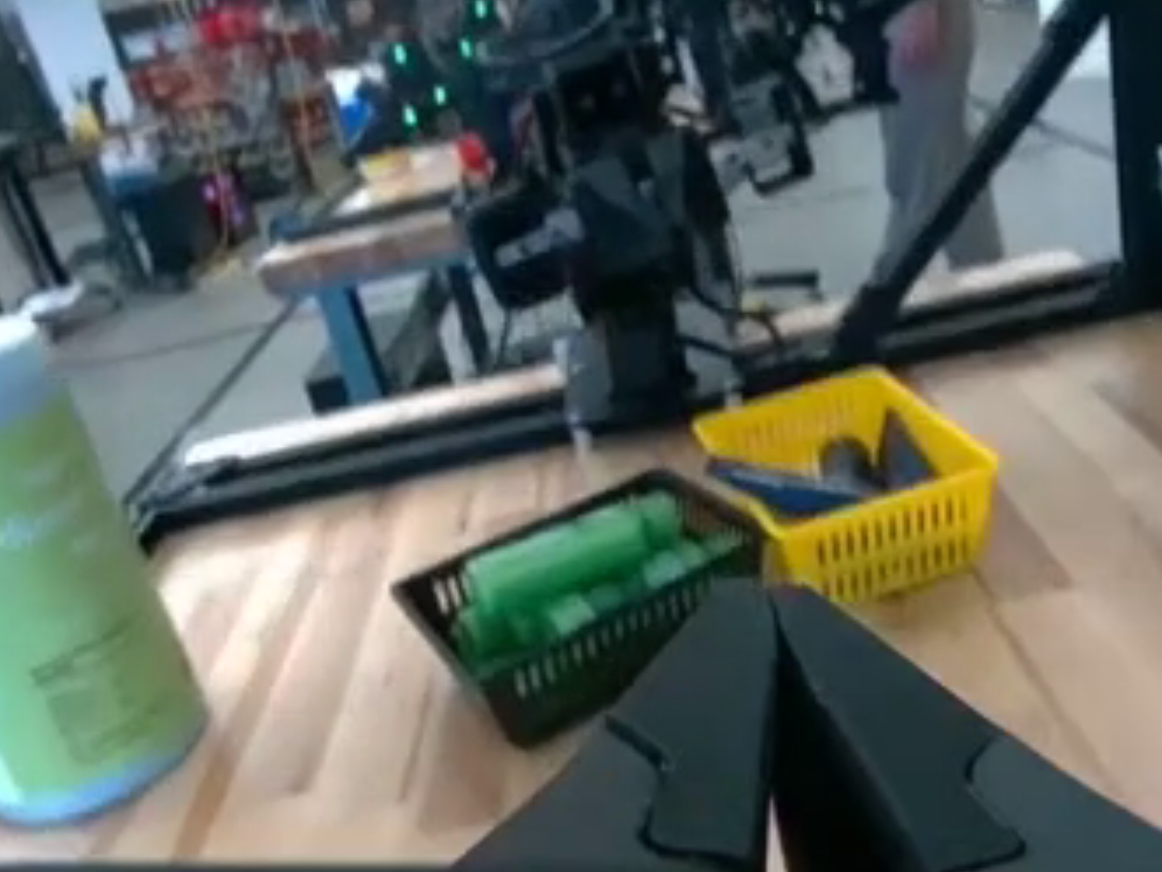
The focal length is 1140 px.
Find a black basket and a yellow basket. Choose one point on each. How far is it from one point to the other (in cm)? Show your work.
Black basket: at (565, 677), depth ~ 48.3 cm
Yellow basket: at (883, 548), depth ~ 52.3 cm
Difference in the image plane ~ 15.2 cm
Depth difference = 52.3 - 48.3 = 4.0 cm
Distance = sqrt(difference in the image plane**2 + depth difference**2) = sqrt(15.2**2 + 4.0**2) = 15.7 cm
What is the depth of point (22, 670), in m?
0.489
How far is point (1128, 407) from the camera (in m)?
0.665
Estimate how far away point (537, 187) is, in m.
0.603
